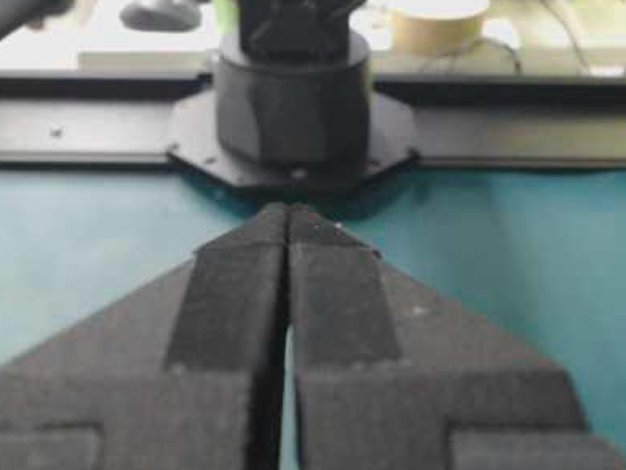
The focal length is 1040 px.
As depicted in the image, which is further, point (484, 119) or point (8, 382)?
point (484, 119)

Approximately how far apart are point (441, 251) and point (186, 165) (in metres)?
0.179

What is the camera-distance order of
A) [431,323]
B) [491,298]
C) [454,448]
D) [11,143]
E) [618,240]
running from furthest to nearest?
1. [11,143]
2. [618,240]
3. [491,298]
4. [431,323]
5. [454,448]

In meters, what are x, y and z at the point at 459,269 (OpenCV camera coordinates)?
(0.085, 0.020, 0.606)

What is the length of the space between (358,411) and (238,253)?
0.046 m

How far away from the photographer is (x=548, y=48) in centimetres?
101.7

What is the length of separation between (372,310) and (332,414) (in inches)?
0.88

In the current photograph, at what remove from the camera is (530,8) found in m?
1.120

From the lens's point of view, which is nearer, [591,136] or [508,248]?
[508,248]

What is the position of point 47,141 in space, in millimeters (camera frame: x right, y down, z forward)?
(-193, -68, 749)

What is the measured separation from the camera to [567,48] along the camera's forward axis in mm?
1017

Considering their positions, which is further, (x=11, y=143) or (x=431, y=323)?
(x=11, y=143)

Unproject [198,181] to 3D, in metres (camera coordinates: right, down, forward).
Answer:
(-0.077, -0.036, 0.696)

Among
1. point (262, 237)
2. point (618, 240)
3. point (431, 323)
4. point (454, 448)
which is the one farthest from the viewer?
point (618, 240)

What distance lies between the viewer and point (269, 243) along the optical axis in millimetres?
133

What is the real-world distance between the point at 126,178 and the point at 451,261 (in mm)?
234

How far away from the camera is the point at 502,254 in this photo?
618mm

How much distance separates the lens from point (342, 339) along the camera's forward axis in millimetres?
100

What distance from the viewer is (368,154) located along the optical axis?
2.222ft

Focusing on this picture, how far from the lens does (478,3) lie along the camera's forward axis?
0.998 metres

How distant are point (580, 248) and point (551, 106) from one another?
0.204 metres

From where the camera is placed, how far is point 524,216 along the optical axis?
25.91 inches

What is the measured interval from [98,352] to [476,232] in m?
0.559
